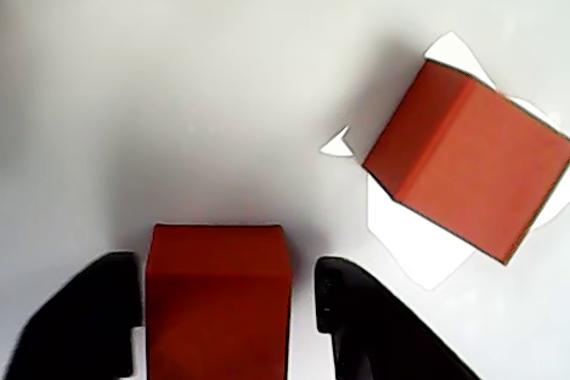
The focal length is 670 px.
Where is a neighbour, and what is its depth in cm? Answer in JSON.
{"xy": [466, 160], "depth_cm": 8.9}
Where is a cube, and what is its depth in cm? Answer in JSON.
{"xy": [218, 308], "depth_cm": 9.2}
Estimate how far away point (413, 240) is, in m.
0.112
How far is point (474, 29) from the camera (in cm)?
10.7
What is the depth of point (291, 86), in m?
0.106
